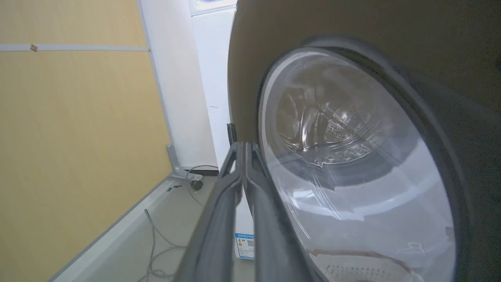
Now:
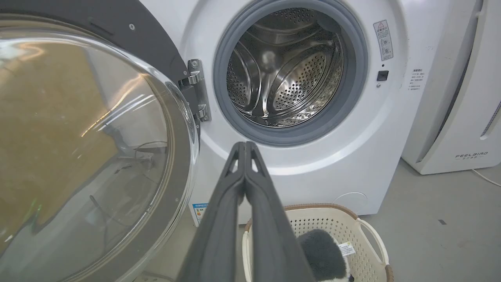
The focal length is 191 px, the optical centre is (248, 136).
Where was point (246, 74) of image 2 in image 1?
[294, 108]
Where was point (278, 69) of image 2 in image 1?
[328, 102]
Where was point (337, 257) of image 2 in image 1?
out of view
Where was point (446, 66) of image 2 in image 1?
out of view
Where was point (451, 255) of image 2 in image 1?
out of view
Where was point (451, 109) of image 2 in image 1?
out of view
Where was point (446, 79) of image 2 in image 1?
out of view
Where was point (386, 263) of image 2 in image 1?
out of view
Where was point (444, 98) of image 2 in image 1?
out of view
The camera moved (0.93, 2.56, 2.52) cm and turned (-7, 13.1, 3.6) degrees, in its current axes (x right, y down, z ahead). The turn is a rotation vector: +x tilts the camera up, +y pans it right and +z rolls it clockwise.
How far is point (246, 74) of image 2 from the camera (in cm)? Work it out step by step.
In image 1: (294, 108)
Lens distortion: small
Corrected for the turn = (294, 108) rotated by (7, -13.1, -3.6) degrees = (247, 83)
Shift in y = 83 - 74 = 9 px, too small to triangulate
Depth by eye ≈ 76.4 cm
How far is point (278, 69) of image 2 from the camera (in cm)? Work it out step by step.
In image 1: (328, 102)
Lens distortion: small
Corrected for the turn = (328, 102) rotated by (7, -13.1, -3.6) degrees = (279, 77)
Shift in y = 77 - 69 = 8 px, too small to triangulate
Depth by eye ≈ 75.5 cm
